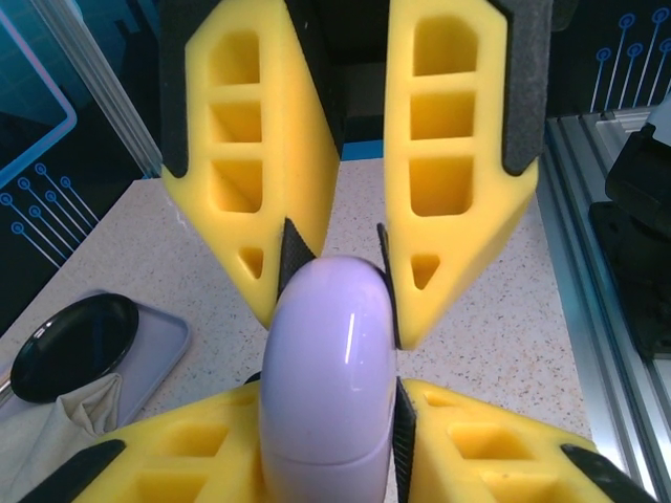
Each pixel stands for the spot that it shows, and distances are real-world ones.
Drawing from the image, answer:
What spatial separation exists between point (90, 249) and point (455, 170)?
720 millimetres

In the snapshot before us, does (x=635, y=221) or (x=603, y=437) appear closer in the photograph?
(x=603, y=437)

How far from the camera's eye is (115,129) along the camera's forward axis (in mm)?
753

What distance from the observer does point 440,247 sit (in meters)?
0.07

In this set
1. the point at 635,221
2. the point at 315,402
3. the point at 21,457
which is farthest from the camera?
the point at 21,457

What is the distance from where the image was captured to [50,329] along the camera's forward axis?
1.656 feet

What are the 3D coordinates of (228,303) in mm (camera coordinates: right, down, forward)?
(-133, 65, 504)

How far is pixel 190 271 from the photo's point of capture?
1.846 ft

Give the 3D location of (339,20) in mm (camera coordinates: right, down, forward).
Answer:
(1, -59, 103)

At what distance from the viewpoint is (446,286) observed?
6.9cm

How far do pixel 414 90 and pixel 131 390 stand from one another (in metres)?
0.47

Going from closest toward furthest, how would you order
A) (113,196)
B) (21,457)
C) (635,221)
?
(635,221) → (21,457) → (113,196)

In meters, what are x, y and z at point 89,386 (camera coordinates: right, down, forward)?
(-0.250, 0.138, 0.411)

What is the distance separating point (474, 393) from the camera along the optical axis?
0.36 metres

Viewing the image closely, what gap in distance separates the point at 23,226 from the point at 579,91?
2.750ft

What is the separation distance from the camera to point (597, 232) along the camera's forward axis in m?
0.45

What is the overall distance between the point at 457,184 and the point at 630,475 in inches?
13.47

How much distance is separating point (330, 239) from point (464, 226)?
478 mm

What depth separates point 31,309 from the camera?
58.1cm

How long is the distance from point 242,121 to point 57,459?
1.404 feet

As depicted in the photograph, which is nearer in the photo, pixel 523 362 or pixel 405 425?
pixel 405 425

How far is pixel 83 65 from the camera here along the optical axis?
67.8 cm

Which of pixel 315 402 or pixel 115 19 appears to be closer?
pixel 315 402
